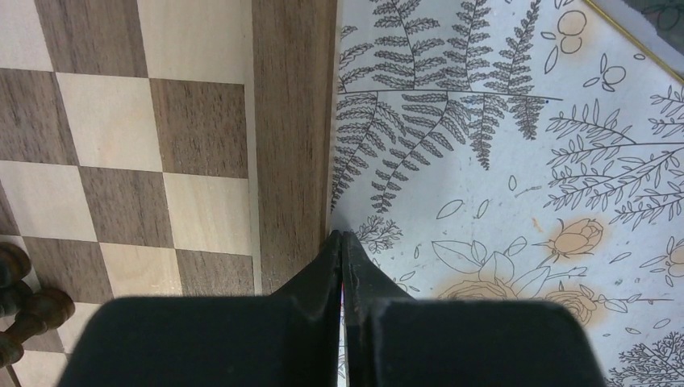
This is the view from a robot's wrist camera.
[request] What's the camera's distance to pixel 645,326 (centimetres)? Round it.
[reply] 16 cm
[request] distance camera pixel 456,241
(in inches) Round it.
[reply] 6 in
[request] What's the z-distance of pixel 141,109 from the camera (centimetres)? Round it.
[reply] 11 cm
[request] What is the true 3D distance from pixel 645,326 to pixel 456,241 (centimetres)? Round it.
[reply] 10 cm
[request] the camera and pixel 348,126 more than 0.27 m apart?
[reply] No
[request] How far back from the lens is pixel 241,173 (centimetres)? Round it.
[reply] 12 cm
